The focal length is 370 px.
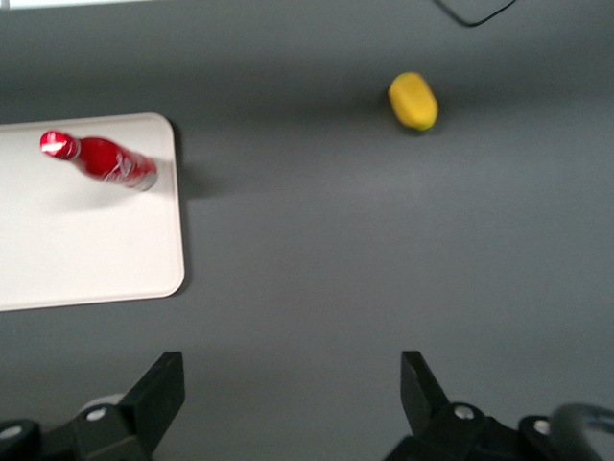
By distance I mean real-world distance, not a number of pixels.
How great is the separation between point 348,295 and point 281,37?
1.301 ft

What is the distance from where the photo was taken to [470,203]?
0.552m

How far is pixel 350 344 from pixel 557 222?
0.362 meters

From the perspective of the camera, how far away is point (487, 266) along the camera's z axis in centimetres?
55.1

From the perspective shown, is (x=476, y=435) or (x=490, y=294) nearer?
(x=476, y=435)

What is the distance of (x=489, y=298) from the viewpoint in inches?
21.68

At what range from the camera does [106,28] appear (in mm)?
546

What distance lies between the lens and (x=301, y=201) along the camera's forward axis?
21.56 inches

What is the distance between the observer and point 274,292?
0.546 m

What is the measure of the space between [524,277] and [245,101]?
1.619ft

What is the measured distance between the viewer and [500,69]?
21.83 inches

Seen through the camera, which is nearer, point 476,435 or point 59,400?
point 476,435

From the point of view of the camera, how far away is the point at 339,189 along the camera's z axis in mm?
549

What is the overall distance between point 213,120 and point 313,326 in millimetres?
338

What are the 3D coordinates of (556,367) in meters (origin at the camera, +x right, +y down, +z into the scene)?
(0.369, 0.206, 0.551)

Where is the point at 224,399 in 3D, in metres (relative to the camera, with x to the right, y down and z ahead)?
(-0.128, 0.249, 0.544)

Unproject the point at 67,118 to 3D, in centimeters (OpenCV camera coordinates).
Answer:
(-36.2, -16.6, 54.3)

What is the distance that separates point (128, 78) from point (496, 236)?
0.599 meters

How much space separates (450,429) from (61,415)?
0.645 meters

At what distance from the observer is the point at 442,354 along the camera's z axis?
0.549 meters

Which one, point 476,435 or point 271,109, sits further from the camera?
point 271,109
